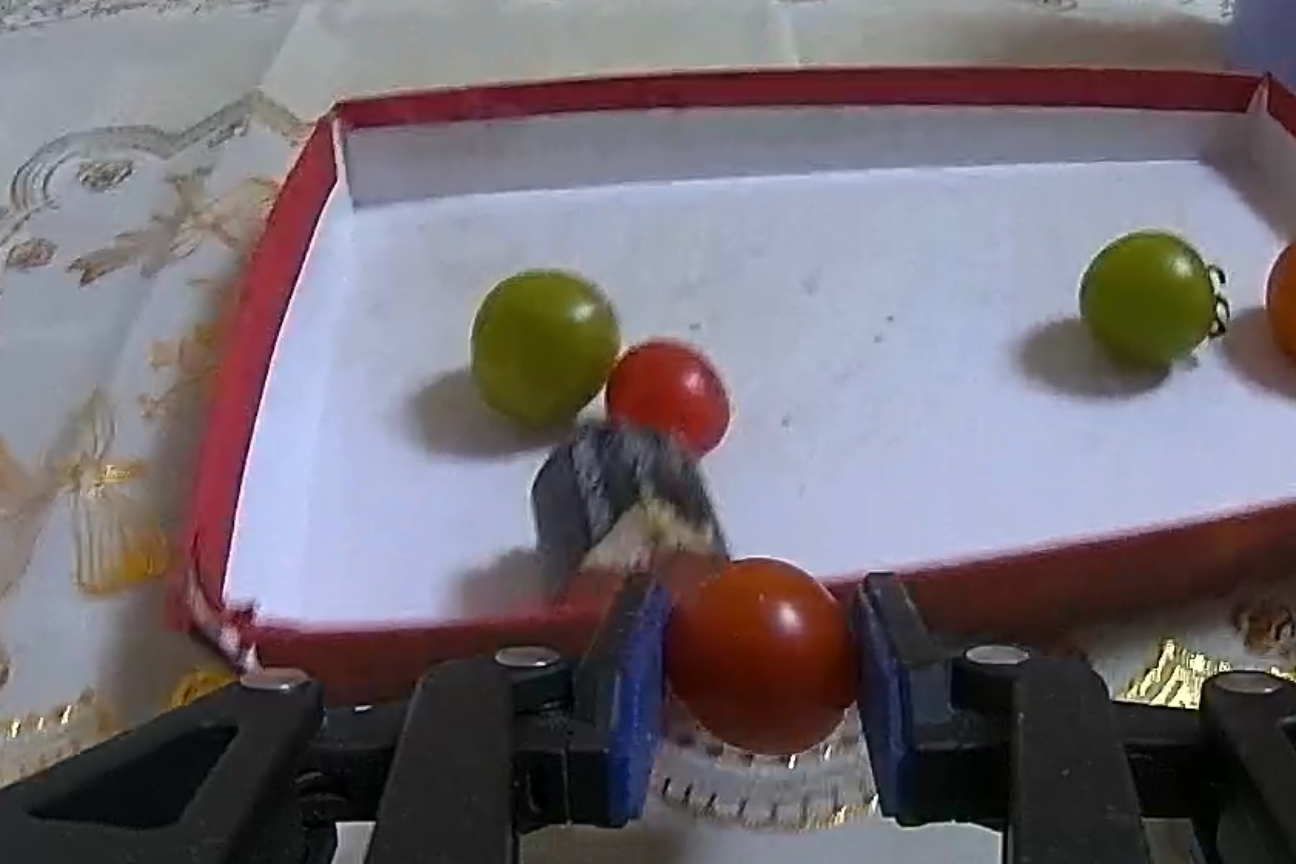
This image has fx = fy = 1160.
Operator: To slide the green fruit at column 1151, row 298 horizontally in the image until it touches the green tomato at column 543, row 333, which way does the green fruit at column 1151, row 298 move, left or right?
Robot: Left
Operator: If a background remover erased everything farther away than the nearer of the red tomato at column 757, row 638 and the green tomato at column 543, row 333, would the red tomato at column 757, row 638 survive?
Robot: Yes
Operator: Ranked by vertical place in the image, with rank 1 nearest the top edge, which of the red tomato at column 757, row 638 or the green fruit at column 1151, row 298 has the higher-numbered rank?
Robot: The red tomato
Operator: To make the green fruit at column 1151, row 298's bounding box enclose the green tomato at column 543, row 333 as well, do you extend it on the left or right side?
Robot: Left
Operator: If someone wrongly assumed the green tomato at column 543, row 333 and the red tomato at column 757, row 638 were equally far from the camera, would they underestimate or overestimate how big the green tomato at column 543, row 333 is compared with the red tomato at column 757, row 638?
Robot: Underestimate
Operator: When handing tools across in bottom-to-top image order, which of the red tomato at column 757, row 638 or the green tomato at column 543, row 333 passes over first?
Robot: The red tomato
